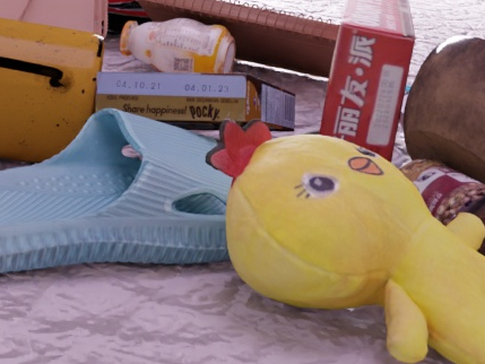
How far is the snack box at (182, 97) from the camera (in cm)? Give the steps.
Opposite edges: (94, 99), (294, 102)
True span ≈ 14.9 cm
Span in the image = √((294 − 94)² + (102 − 99)²) = 200 px
Focal length ≈ 1040 px
Depth = focal length × true span / span in the image = 1040 × 14.9 / 200 = 77.5 cm
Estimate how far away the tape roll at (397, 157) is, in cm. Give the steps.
Opposite edges: (310, 129), (407, 162)
True span ≈ 8.4 cm
Span in the image = √((407 − 310)² + (162 − 129)²) = 102 px
Depth = focal length × true span / span in the image = 1040 × 8.4 / 102 = 85.6 cm
